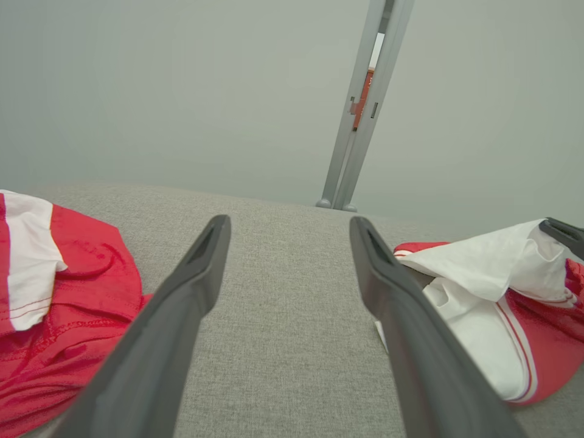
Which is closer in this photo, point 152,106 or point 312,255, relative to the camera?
point 312,255

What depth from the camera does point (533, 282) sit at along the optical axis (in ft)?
0.83

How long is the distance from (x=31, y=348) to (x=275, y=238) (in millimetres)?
240

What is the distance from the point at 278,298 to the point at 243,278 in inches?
1.60

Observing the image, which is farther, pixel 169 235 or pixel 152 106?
pixel 152 106

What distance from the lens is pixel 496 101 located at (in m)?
0.69

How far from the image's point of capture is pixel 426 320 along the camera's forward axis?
0.07 meters

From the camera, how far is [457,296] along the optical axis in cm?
27.8

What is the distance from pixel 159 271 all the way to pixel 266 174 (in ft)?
1.68

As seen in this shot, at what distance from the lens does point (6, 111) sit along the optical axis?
633 millimetres

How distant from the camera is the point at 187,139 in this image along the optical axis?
2.297 feet

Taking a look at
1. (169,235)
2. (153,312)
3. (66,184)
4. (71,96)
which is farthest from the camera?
(71,96)

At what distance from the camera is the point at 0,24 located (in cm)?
54.4

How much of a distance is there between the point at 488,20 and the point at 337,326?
0.71 meters

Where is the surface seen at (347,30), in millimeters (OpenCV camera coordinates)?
(114, -392, 605)

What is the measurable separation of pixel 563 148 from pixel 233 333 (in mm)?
936

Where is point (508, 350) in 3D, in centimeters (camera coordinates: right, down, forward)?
(16.6, 10.1, 23.3)

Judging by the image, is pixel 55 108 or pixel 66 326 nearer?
pixel 66 326

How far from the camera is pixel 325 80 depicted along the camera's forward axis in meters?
0.65

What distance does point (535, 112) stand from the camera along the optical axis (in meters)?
0.70

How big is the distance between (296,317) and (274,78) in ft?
1.81

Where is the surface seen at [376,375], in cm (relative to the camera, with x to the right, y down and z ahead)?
(6.4, 11.9, 23.2)

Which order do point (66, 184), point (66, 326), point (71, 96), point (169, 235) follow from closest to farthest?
point (66, 326) < point (169, 235) < point (66, 184) < point (71, 96)
